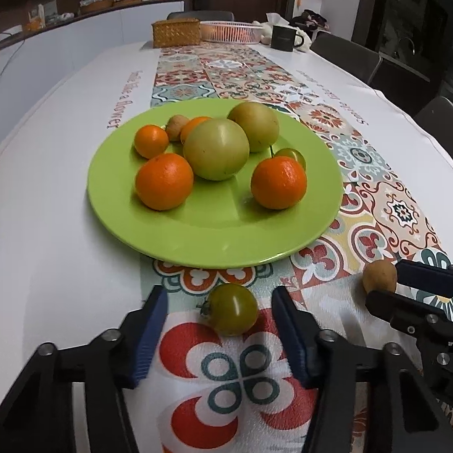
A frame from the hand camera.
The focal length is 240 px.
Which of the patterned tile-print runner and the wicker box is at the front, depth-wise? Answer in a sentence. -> That's the patterned tile-print runner.
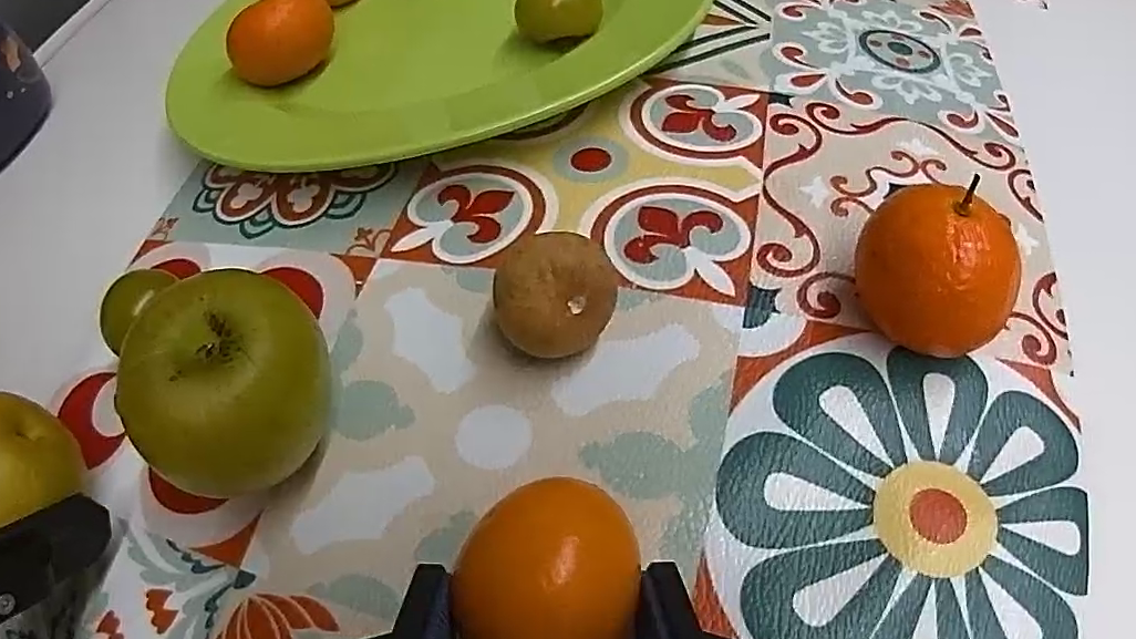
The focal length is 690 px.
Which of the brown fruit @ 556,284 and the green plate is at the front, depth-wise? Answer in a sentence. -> That's the brown fruit.
